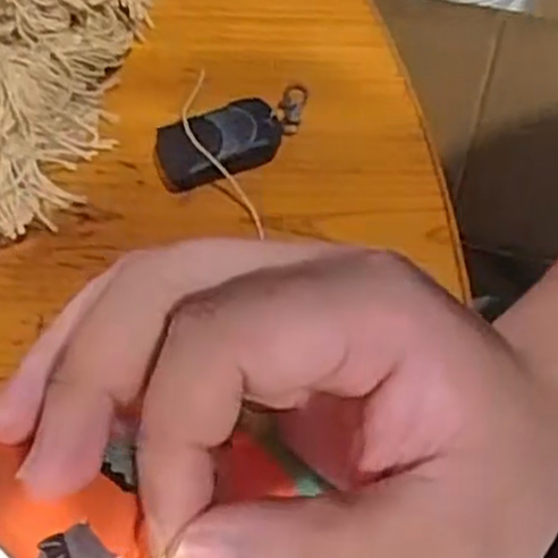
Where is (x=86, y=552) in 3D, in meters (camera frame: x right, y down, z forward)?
(-0.042, 0.060, 0.181)

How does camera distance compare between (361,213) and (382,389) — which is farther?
(361,213)

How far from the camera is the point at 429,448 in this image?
0.614ft

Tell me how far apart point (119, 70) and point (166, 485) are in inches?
13.40

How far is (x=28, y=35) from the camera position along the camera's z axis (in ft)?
1.477

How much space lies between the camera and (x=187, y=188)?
43.5 cm

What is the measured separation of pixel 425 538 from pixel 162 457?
59 mm

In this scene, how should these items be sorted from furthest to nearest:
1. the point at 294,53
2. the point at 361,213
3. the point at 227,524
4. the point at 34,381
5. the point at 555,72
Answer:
the point at 555,72, the point at 294,53, the point at 361,213, the point at 34,381, the point at 227,524

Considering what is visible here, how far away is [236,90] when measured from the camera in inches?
18.02

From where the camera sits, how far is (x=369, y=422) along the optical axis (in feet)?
0.628

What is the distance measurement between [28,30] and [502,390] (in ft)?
1.148

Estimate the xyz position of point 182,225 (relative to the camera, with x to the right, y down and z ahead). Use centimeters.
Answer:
(-4.9, -2.7, 42.9)

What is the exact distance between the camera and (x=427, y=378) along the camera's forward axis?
18.5 centimetres

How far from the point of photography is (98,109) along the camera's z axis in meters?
0.454

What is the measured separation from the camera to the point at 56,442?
0.183 m

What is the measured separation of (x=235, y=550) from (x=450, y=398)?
58mm

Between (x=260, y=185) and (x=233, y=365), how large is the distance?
270 millimetres

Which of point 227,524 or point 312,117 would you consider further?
point 312,117

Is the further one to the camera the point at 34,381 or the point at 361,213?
the point at 361,213

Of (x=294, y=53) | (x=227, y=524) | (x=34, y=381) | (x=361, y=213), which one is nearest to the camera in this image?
(x=227, y=524)

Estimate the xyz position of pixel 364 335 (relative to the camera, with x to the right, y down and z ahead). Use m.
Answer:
(0.019, 0.012, 0.181)

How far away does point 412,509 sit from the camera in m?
0.178

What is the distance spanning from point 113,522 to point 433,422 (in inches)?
3.02
